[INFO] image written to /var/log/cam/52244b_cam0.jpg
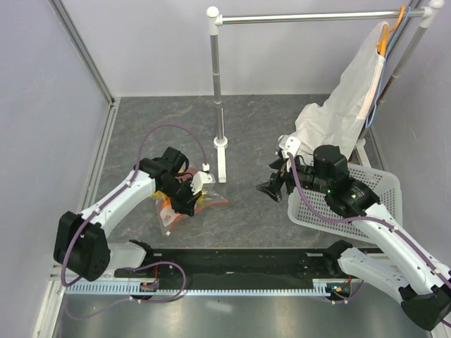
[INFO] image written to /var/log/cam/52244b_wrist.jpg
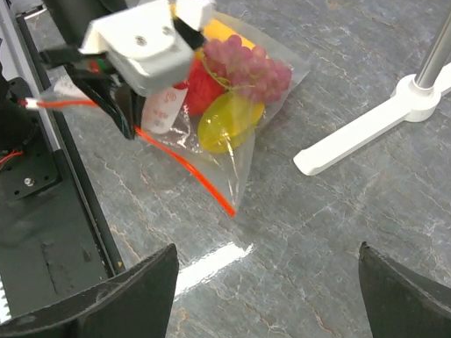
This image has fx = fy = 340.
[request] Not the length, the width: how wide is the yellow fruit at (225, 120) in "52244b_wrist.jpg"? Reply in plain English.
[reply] It measures about 5.9 centimetres.
